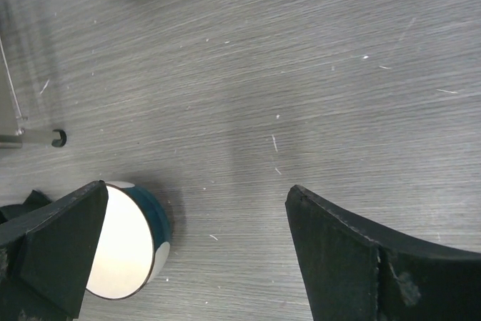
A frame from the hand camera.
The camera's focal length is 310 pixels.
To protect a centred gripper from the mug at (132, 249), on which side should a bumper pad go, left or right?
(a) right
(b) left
b
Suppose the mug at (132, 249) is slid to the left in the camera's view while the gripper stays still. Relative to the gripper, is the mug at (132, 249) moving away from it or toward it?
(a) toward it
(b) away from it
b
